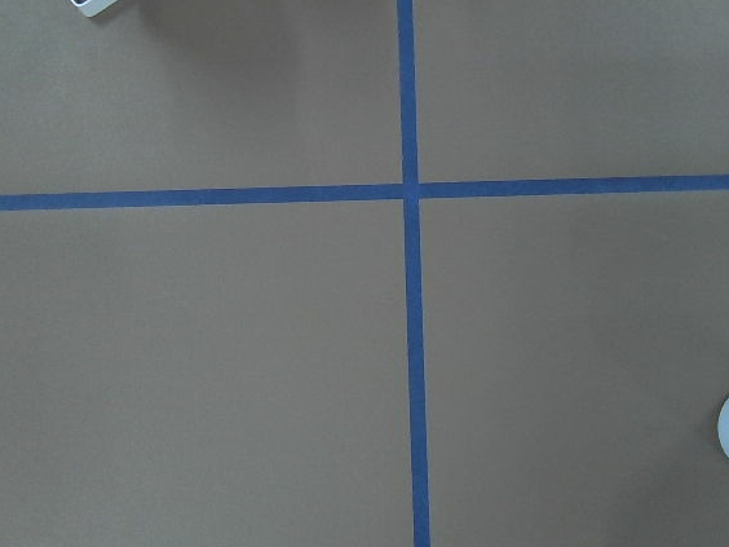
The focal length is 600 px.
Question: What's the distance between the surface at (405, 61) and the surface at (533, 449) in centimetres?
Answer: 25.6 centimetres

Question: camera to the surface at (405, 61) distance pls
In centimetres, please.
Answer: 38.5 centimetres

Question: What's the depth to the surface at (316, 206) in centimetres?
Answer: 38.1 centimetres

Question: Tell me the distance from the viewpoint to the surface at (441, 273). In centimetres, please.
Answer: 37.7 centimetres

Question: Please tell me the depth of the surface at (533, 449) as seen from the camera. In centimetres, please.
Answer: 36.8 centimetres

